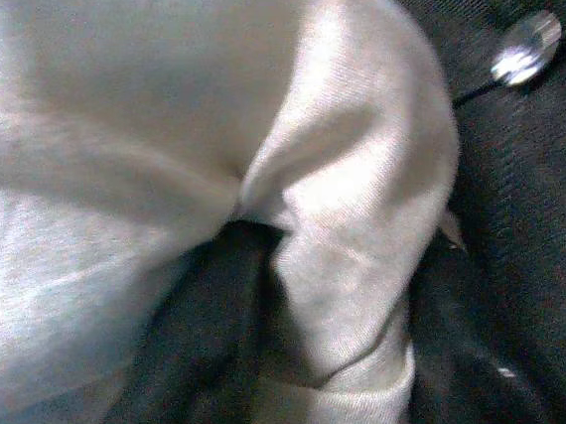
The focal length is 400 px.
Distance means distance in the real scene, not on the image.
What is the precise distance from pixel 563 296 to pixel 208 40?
9.7 cm

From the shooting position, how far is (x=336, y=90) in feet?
0.21

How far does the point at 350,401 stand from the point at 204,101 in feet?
0.19

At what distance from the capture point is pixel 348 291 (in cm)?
7.2

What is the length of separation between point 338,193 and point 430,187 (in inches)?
0.68

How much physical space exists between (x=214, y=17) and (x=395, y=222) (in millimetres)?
44

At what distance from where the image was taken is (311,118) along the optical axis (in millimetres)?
66

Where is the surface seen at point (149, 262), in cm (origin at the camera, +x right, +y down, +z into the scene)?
(-2.1, 0.8, 6.4)

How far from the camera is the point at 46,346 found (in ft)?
0.20

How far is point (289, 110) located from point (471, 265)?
0.04 meters

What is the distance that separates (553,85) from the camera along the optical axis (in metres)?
0.09

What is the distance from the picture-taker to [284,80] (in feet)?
0.23

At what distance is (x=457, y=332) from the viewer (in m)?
0.06

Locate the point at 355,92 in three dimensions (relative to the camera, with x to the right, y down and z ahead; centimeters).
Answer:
(1.2, -1.9, 6.5)

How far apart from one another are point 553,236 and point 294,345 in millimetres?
69

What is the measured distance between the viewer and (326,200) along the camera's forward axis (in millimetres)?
70

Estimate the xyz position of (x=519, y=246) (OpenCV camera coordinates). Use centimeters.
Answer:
(6.1, 0.9, 10.3)

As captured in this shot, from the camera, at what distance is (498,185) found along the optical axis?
4.18 inches
